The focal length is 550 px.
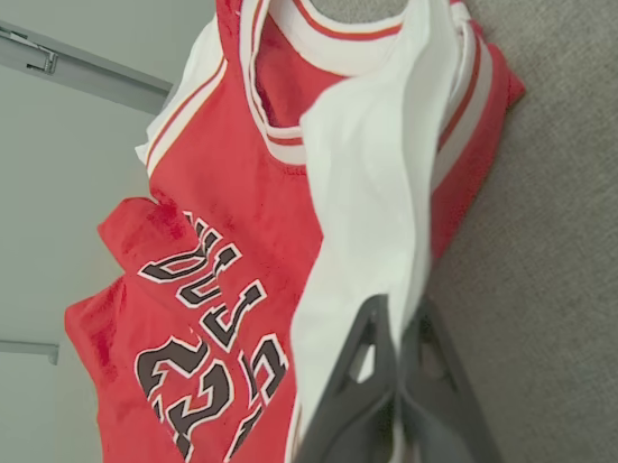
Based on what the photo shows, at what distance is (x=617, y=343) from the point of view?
0.14 metres

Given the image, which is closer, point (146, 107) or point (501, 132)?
point (501, 132)

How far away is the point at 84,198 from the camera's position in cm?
109.0

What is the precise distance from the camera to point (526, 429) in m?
0.16

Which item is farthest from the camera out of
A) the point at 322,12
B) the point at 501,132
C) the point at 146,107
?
the point at 146,107

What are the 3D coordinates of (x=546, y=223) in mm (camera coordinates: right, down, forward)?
(70, -3, 157)

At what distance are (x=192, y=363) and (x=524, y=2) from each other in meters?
0.25

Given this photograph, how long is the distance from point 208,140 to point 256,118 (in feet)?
0.25

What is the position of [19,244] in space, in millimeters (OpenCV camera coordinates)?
(-567, 28, 1161)

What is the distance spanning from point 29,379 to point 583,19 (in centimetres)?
152.2

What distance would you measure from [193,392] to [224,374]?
3.8 centimetres

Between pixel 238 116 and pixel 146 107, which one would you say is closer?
pixel 238 116

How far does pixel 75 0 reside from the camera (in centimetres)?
78.9

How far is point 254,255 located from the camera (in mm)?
270

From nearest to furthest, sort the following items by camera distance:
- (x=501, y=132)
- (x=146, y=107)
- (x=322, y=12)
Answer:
(x=501, y=132)
(x=322, y=12)
(x=146, y=107)

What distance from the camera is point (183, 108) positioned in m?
0.37

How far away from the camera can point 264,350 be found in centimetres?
25.0

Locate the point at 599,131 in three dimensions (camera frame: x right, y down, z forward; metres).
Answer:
(0.080, -0.028, 0.147)

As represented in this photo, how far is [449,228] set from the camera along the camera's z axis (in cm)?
17.9

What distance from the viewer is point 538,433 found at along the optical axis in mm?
157

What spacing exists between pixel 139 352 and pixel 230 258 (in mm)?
132
